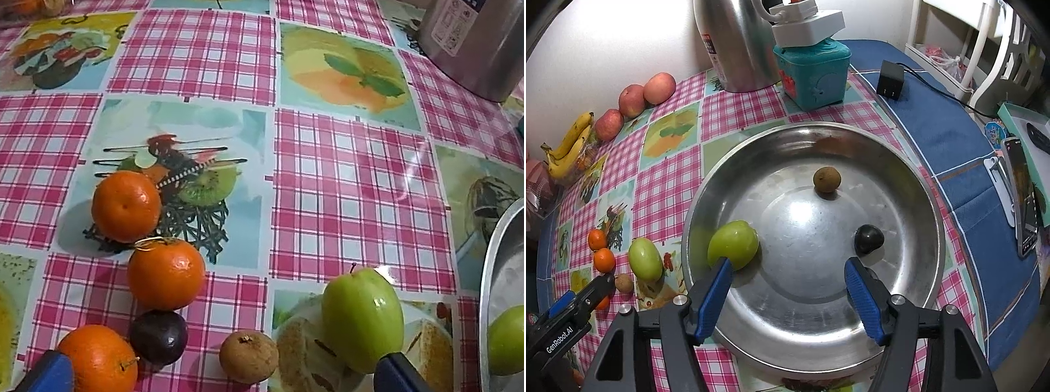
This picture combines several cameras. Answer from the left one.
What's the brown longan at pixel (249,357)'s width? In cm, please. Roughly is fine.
3 centimetres
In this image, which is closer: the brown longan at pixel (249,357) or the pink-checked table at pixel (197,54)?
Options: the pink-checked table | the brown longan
the brown longan
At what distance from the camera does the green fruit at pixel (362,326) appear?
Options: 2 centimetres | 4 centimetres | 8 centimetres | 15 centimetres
15 centimetres
